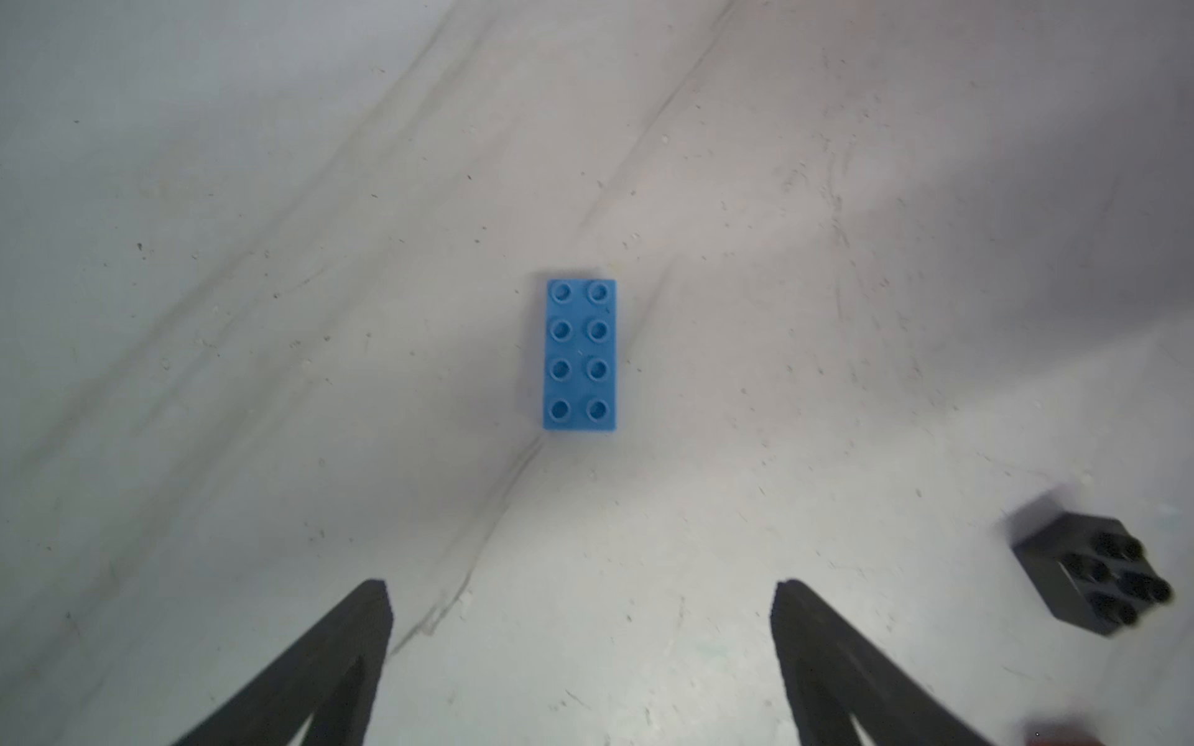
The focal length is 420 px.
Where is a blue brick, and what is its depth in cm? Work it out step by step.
Pixel: (582, 301)
Edges: (579, 429), (581, 279)
Span in the image = sqrt((581 - 579)**2 + (429 - 279)**2) = 150 px
True span ~ 6.3 cm
Depth = focal length * true span / span in the image = 420 * 6.3 / 150 = 17.6 cm
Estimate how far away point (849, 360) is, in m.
0.200
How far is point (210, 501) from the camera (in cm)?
19.5
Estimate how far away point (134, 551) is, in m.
0.192
